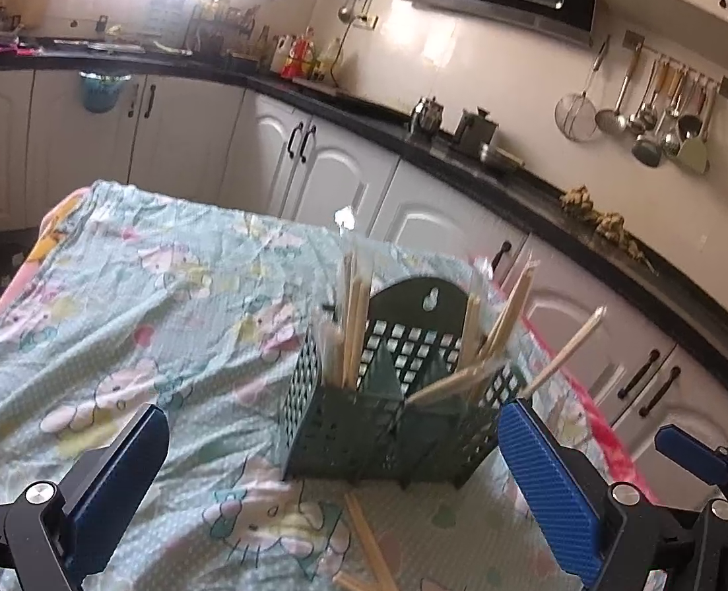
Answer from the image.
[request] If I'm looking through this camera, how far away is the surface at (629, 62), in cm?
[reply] Estimated at 97.1 centimeters.
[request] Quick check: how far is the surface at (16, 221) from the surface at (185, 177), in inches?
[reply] It comes to 27.9 inches.
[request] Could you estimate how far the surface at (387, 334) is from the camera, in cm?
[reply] Depth: 32.3 centimeters.
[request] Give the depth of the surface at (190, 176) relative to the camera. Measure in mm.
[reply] 1497 millimeters.
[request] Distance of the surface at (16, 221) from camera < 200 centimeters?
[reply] yep
